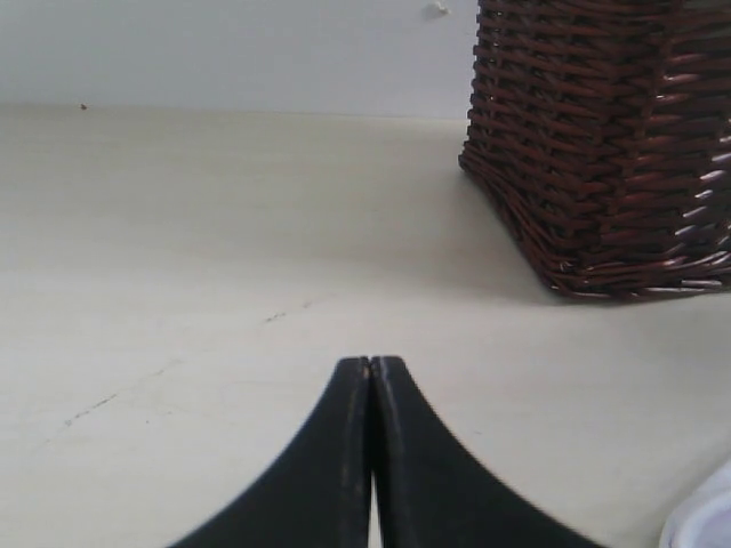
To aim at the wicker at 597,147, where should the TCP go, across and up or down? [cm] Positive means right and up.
[15, 1]
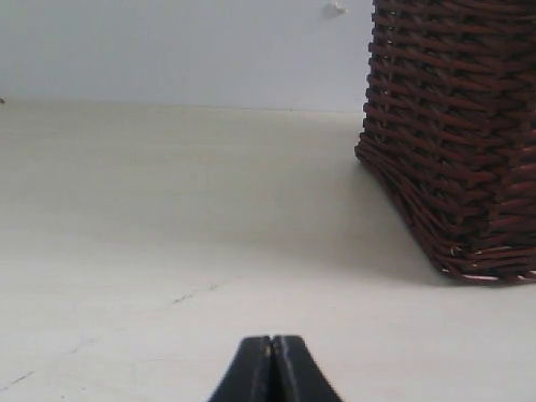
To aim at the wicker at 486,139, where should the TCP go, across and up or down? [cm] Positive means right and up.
[15, 1]
